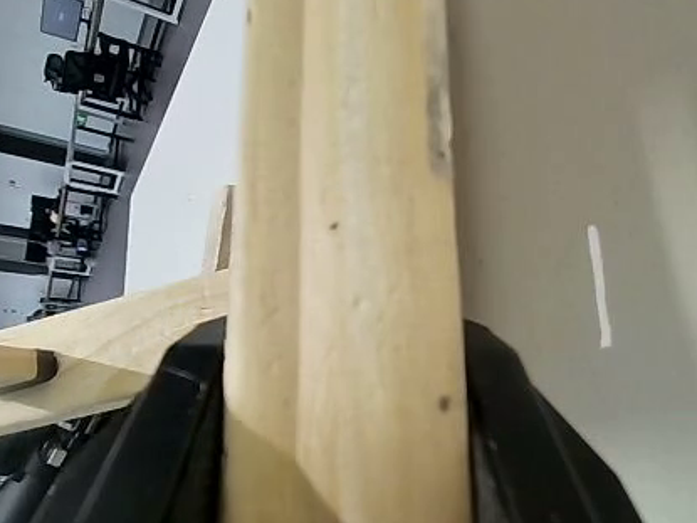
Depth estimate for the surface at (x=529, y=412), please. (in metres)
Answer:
0.060 m
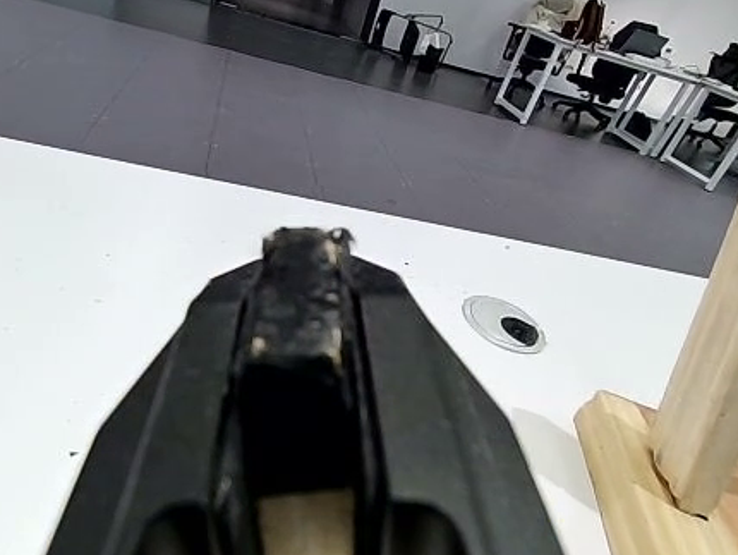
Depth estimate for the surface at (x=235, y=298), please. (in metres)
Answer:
0.076 m
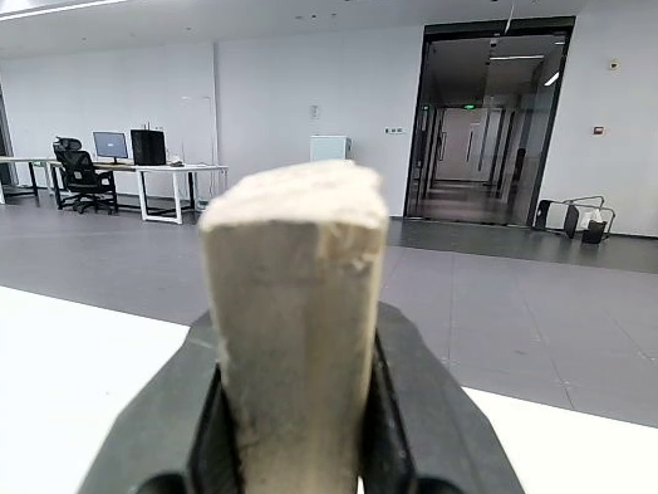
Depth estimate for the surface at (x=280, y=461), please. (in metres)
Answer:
0.065 m
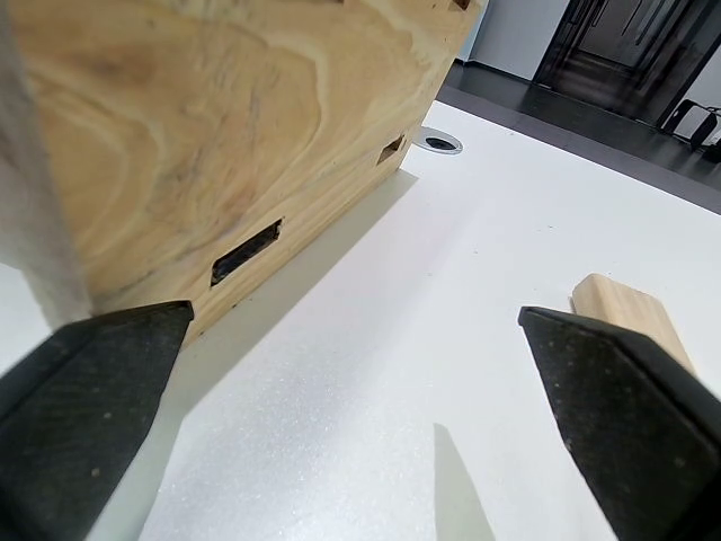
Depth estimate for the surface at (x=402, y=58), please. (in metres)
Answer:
0.144 m
